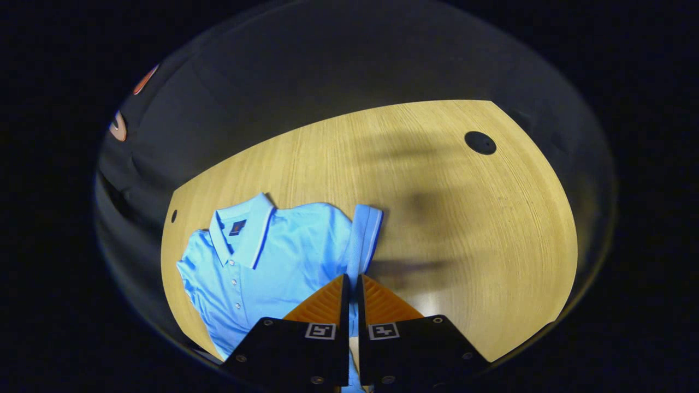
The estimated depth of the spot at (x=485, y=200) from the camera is 16.9 cm.
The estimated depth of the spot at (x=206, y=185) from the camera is 35.7 cm.
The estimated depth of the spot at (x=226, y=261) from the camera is 21.9 cm.
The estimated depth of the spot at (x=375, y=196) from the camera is 21.3 cm.
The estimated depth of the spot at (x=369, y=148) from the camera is 25.2 cm.
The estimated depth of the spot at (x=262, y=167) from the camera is 30.4 cm.
